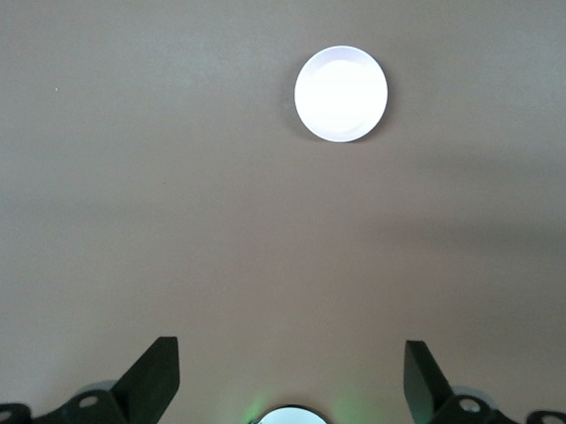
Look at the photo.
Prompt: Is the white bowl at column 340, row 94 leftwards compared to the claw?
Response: No.

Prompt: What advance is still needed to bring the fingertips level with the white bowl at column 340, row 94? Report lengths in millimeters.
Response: 388

